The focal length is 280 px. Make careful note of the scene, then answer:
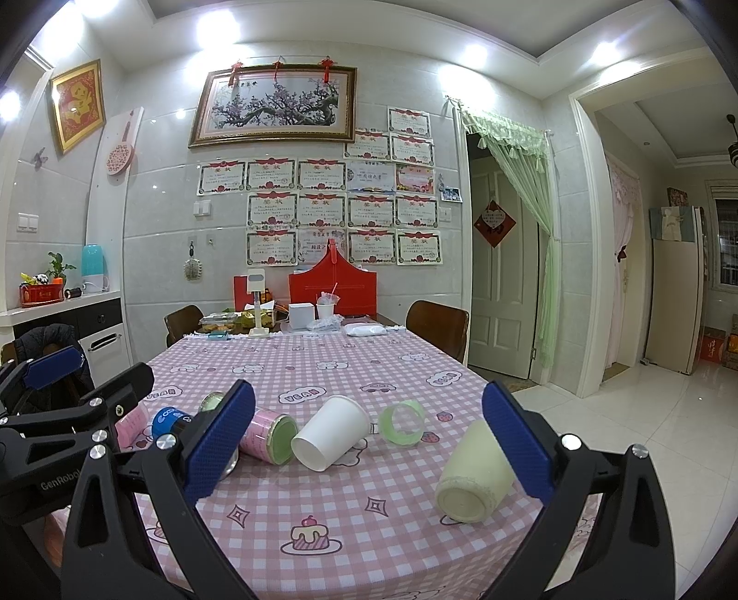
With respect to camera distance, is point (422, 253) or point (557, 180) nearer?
point (422, 253)

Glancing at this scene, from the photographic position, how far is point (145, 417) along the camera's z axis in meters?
0.311

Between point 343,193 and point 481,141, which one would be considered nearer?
point 343,193

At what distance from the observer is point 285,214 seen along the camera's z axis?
141.8 cm

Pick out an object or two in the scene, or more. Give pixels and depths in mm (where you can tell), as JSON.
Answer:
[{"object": "white paper cup", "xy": [331, 433], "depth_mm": 306}, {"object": "cream cup", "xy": [475, 476], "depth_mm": 198}, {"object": "green tape ring", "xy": [402, 423]}, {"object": "pink checked tablecloth", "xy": [360, 517], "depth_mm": 223}]

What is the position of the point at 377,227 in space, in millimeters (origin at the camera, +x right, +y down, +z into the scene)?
(55, -405, 1536)

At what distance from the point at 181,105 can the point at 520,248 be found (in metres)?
2.713

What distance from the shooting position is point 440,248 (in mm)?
1635

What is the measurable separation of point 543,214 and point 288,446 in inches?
86.54

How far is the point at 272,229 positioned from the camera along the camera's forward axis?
55.60 inches

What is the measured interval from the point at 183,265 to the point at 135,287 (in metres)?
0.372

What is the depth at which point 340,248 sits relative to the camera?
4.935 ft

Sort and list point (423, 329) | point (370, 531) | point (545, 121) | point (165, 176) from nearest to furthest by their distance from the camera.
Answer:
point (370, 531) < point (423, 329) < point (165, 176) < point (545, 121)

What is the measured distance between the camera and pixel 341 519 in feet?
0.721

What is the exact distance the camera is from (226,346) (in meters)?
0.800

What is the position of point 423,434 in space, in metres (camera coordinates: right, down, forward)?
(0.083, 0.194, 0.380)

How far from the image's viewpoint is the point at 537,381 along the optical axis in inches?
80.31

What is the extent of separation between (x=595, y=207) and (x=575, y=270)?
1.701 ft
